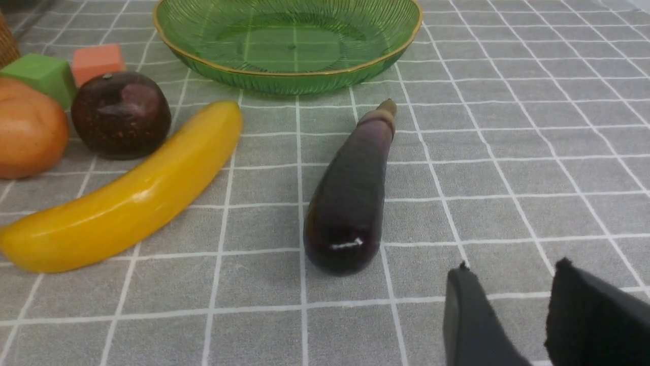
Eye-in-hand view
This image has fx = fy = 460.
What's the minimum gripper opening that fits around the eggplant at (342, 233)? I need it in m. Format: JSON -> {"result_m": 0.038}
Measure how far the eggplant at (342, 233) and the banana at (73, 234) are from each other. I need it in m. Format: JSON -> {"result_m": 0.141}
